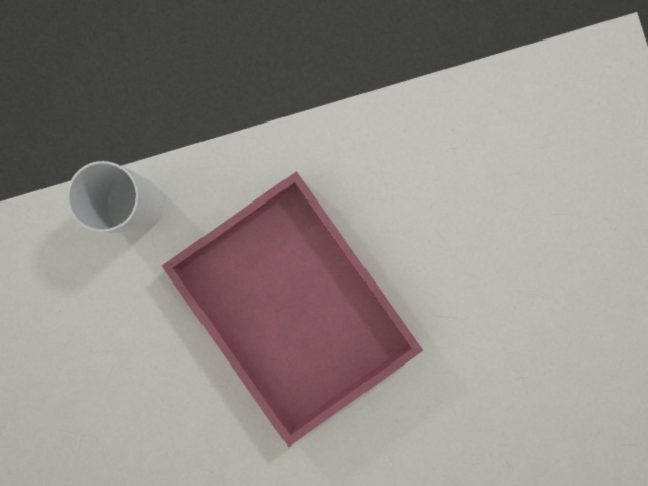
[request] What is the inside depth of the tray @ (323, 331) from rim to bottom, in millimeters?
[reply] About 25 millimetres
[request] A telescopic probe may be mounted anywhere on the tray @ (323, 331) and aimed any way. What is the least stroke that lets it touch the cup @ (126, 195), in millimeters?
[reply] About 39 millimetres
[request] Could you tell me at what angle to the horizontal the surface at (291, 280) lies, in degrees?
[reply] About 0 degrees
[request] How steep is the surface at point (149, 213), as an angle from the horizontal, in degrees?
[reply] About 89 degrees
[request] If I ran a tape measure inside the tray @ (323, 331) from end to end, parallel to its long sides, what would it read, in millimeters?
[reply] About 183 millimetres
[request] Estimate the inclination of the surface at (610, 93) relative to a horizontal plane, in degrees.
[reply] About 0 degrees
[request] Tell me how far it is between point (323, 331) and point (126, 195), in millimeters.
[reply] About 228 millimetres
